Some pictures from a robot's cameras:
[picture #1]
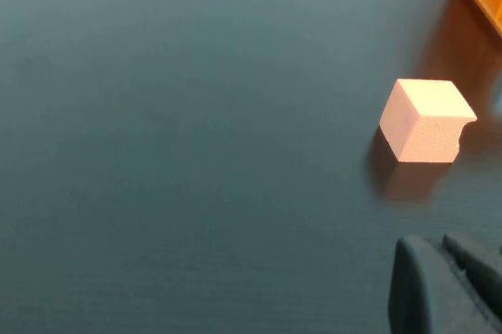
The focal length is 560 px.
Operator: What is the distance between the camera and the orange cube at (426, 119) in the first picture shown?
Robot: 322 mm
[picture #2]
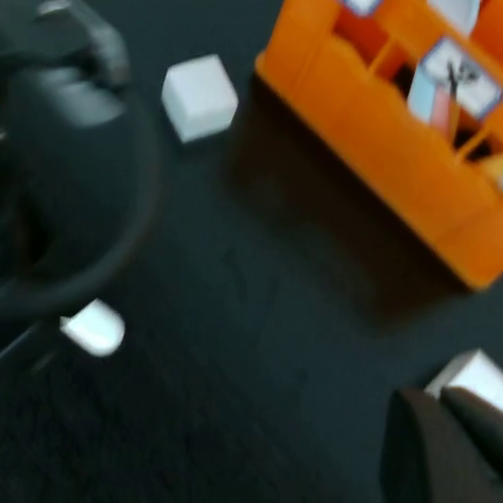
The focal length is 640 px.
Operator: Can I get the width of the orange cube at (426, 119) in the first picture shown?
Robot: 53 mm
